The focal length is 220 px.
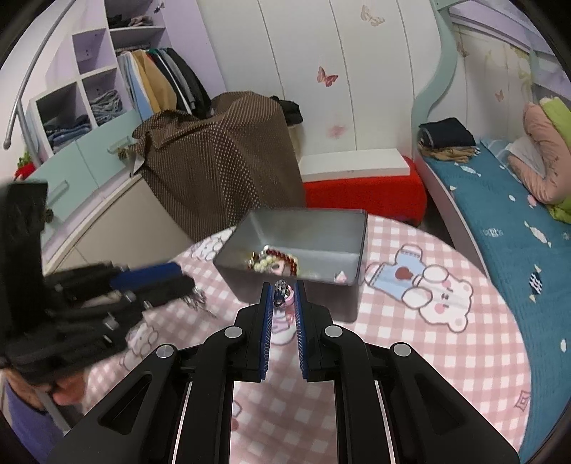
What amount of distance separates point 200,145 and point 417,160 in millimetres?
1214

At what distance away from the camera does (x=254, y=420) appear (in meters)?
0.147

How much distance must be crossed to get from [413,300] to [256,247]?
207 millimetres

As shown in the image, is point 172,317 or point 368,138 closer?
point 172,317

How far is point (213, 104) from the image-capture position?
115.0 centimetres

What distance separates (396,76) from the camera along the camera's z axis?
907 mm

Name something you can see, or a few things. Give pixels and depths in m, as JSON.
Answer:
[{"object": "grey metal tin", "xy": [314, 228], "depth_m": 0.262}, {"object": "pink checked tablecloth", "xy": [443, 352], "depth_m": 0.144}]

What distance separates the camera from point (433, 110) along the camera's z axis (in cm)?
94.6

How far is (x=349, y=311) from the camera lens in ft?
0.622

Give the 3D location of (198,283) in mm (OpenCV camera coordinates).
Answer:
(-120, 67, 300)

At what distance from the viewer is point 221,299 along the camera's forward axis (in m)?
0.269

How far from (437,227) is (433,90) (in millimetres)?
866

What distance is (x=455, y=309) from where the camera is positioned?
17.0cm

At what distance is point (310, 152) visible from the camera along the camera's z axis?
55.00 inches

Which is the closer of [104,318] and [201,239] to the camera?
[104,318]

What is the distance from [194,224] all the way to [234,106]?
22.38 inches

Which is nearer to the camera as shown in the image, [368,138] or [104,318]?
[104,318]

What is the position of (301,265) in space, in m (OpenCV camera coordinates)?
(0.026, 0.035, 0.277)
